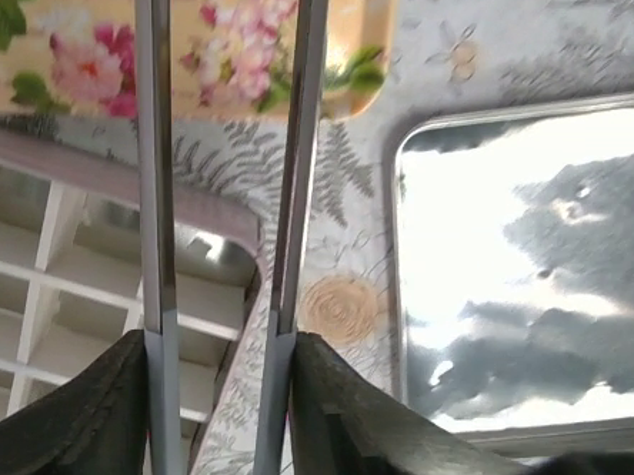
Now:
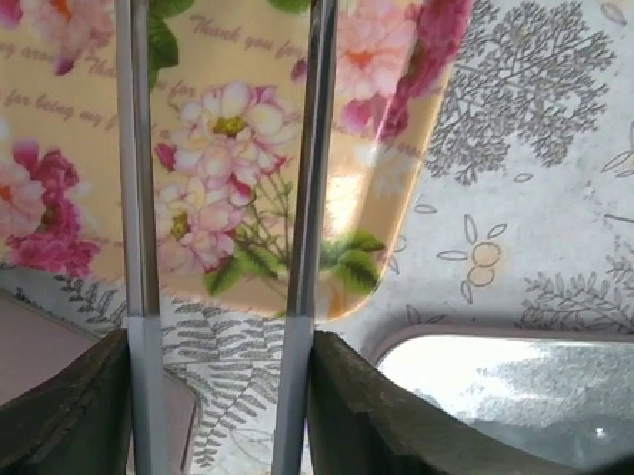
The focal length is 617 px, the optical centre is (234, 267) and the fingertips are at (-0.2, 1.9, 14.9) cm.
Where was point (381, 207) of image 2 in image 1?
[376, 29]
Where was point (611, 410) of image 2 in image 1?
[590, 167]
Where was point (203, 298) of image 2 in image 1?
[254, 116]
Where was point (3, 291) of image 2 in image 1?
[96, 155]
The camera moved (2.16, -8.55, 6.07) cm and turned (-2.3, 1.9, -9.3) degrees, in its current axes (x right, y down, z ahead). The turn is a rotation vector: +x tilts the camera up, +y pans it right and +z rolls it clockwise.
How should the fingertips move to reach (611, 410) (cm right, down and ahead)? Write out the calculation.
Same point in image 1: (590, 167)
Lens distortion: small
With the camera's turn undone = (590, 167) rotated by (2.3, -1.9, 9.3) degrees = (578, 200)
Shift in y = 200 - 410 = -210 px
Pixels from centre = 200 - 267 = -67 px
Depth = (focal length * move down - pixels from centre * move ahead) / shift = (617 * (-8.55) - (-67) * 6.07) / (-210) = (-5275.35 - (-406.69)) / (-210) = -4868.66 / (-210) = 23.2 cm
Right of the camera ≈ 14.4 cm
Down from the camera ≈ 5.4 cm
From the fingertips = (right, down, depth) - fingertips = (14.4, 5.4, 23.2) - (-0.2, 1.9, 14.9) = (14.6, 3.5, 8.3) cm
Is that point where the fingertips would close? no
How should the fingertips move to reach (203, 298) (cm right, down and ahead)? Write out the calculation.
Same point in image 1: (254, 116)
Lens distortion: small
With the camera's turn undone = (254, 116) rotated by (2.3, -1.9, 9.3) degrees = (260, 93)
Shift in y = 93 - 298 = -205 px
Pixels from centre = 93 - 267 = -174 px
Depth = (focal length * move down - pixels from centre * move ahead) / shift = (617 * (-8.55) - (-174) * 6.07) / (-205) = (-5275.35 - (-1056.18)) / (-205) = -4219.17 / (-205) = 20.6 cm
Right of the camera = (x - centre x) * depth / focal length = (203 - 234) * 20.6 / 617 = -1.0 cm
Down from the camera = (y - centre y) * depth / focal length = (298 - 267) * 20.6 / 617 = 1.0 cm
From the fingertips = (right, down, depth) - fingertips = (-1.0, 1.0, 20.6) - (-0.2, 1.9, 14.9) = (-0.8, -0.9, 5.7) cm
Is that point where the fingertips would close? no
